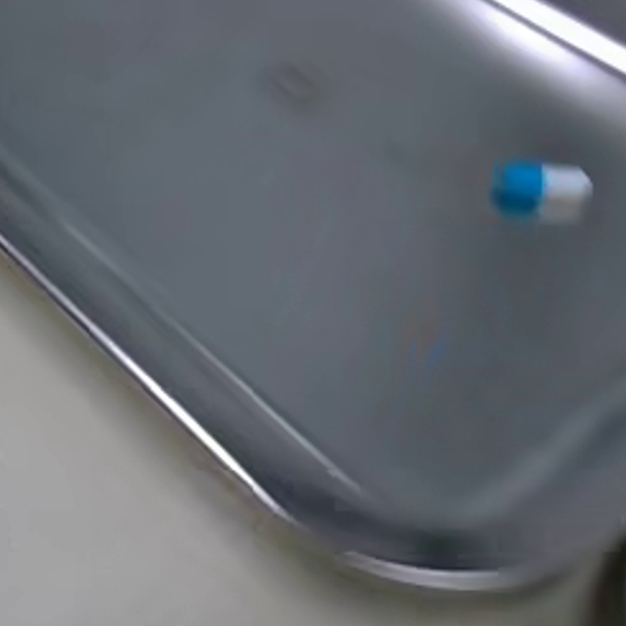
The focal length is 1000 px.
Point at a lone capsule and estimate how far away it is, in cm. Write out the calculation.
Location: (542, 190)
Edges: (491, 191), (591, 191)
Apparent span = 591 - 491 = 100 px
Physical span ≈ 2.6 cm
Depth = focal length * physical span / apparent span = 1000 * 2.6 / 100 = 26.0 cm
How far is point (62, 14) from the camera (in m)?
0.304
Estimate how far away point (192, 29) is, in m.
0.301
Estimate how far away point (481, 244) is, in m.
0.251
